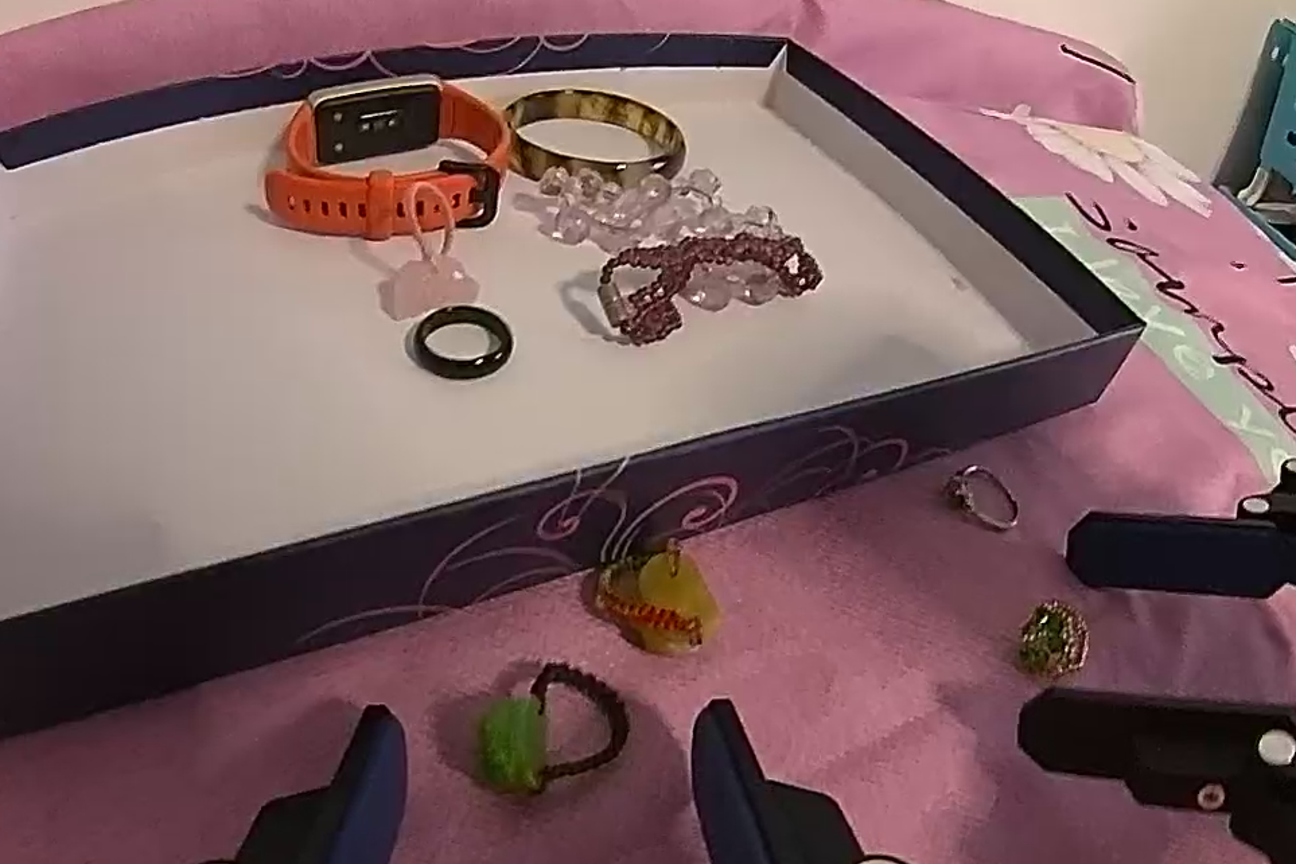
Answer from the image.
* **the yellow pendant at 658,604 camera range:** 6 inches
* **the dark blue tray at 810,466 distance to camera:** 6 inches
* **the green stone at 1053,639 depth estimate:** 6 inches
